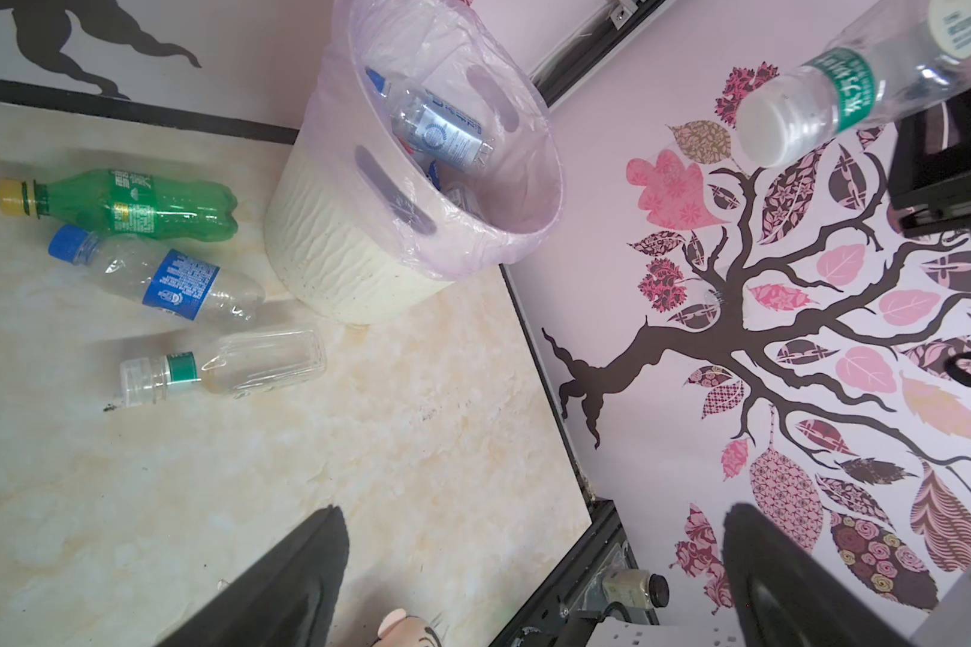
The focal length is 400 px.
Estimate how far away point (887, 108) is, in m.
0.217
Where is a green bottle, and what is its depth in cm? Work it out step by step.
Position in the image: (107, 200)
Edges: (114, 232), (121, 170)
Apparent span = √((121 - 114)² + (232 - 170)²) = 62 px
Real span ≈ 5.5 cm
Distance = focal length · real span / apparent span = 400 · 5.5 / 62 = 35.5 cm
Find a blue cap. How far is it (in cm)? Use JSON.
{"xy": [71, 235], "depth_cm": 35.0}
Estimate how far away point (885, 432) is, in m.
0.532
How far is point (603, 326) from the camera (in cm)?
76.8
